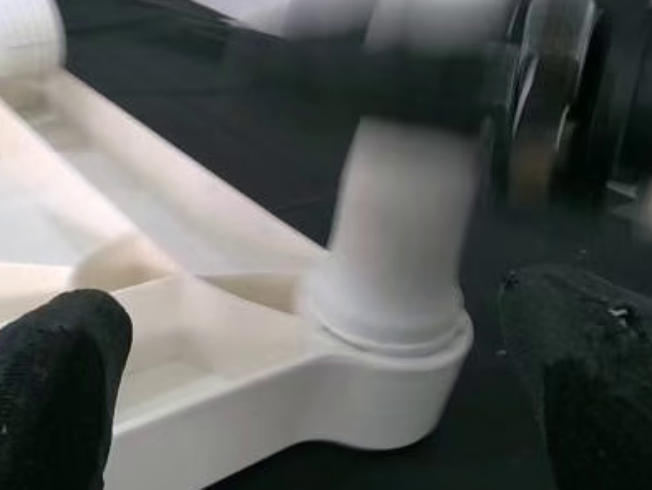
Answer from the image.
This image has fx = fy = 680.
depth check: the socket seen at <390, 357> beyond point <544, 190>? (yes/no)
Yes
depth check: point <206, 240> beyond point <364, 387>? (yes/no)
Yes
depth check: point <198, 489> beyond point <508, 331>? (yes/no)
Yes
